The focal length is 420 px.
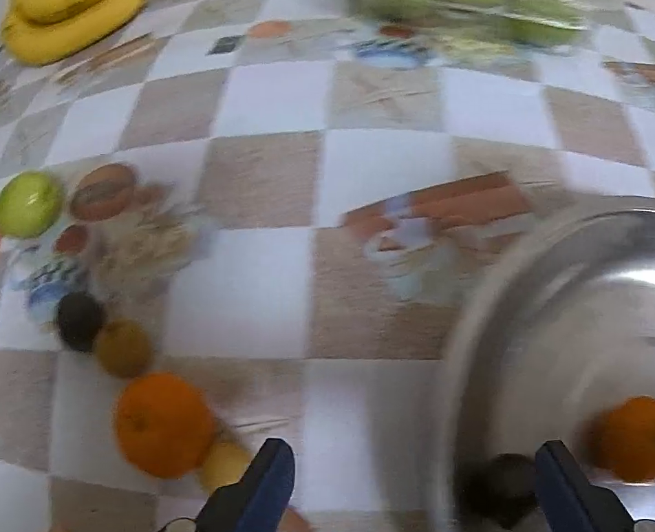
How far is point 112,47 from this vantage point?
0.30 m

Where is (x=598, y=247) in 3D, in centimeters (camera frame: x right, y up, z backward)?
(12.3, 1.2, -16.7)

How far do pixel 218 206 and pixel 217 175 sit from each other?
0.82 inches

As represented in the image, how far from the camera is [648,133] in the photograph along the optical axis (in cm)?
22.1

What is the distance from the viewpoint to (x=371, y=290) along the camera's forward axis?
185 millimetres

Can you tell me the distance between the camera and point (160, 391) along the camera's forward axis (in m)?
0.14

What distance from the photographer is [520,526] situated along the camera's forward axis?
0.13 metres

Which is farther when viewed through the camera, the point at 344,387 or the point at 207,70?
the point at 207,70

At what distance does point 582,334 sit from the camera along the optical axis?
166 mm

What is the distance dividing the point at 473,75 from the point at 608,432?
223 millimetres

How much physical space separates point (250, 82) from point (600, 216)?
21.5cm

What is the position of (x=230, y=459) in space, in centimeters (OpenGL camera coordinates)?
(-3.8, -6.8, -14.0)

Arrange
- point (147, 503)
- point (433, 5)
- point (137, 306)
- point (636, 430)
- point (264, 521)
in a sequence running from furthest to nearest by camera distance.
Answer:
point (433, 5) → point (137, 306) → point (147, 503) → point (636, 430) → point (264, 521)

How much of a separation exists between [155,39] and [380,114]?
0.21 meters

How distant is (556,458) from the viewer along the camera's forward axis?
3.30 inches

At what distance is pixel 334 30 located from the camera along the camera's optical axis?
272 mm

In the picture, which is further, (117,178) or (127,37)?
(127,37)

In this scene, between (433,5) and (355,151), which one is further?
(433,5)

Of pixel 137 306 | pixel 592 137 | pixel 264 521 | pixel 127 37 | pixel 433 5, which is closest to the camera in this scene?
pixel 264 521

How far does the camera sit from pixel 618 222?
0.524 feet

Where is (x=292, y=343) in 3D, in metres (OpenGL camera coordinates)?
(-0.015, -0.032, -0.178)

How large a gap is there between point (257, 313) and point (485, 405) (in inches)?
4.12

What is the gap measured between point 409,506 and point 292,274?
11.2 centimetres
